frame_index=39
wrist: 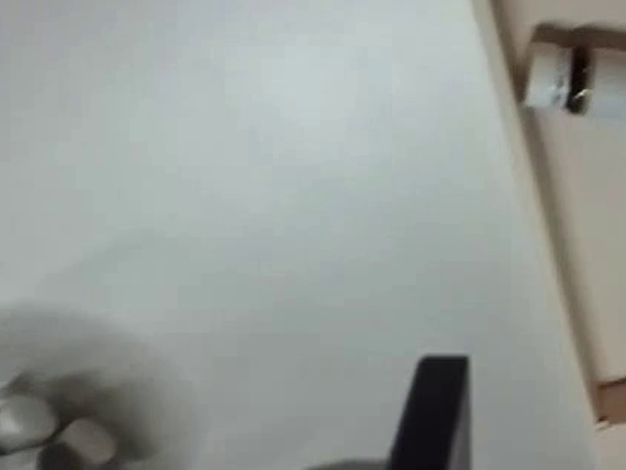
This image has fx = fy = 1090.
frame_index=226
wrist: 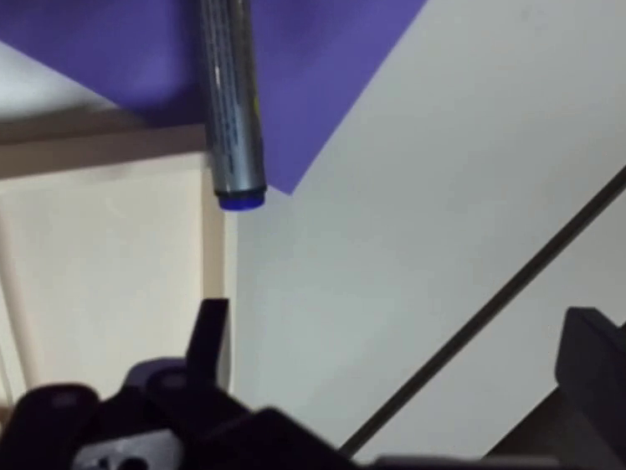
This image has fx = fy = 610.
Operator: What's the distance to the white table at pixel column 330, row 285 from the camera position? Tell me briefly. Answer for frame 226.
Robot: The depth is 32.1 centimeters.
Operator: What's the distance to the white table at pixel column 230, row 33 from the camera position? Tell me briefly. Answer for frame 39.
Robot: Maybe 40.0 centimeters.
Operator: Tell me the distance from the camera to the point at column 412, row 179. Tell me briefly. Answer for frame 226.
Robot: Maybe 31.1 centimeters.
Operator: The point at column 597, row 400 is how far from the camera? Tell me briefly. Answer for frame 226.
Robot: 14.4 centimeters from the camera.
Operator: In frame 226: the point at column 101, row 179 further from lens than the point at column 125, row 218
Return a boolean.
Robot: False
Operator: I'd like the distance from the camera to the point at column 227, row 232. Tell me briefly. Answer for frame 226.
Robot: The point at column 227, row 232 sits about 26.7 centimeters away.
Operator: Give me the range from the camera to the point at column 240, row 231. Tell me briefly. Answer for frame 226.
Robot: Close to 27.4 centimeters.
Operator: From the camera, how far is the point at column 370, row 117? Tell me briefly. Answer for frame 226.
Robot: 27.8 centimeters from the camera.
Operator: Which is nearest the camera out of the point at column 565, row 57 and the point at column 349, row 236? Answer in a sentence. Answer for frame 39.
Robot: It looks like the point at column 565, row 57 is nearer.
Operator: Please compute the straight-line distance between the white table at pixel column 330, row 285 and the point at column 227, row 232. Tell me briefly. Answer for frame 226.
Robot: It comes to 7.7 centimeters.
